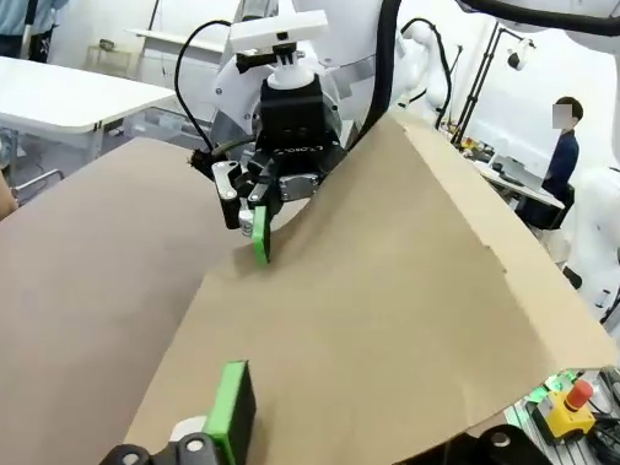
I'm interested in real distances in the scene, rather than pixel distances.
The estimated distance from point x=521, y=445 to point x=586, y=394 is 63 cm.
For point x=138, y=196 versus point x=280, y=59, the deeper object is point x=138, y=196.
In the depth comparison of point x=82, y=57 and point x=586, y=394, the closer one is point x=586, y=394.
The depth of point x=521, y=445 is 9 cm.
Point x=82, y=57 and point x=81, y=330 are 418 cm apart.
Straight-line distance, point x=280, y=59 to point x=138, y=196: 32 cm.
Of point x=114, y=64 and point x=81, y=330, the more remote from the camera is point x=114, y=64.
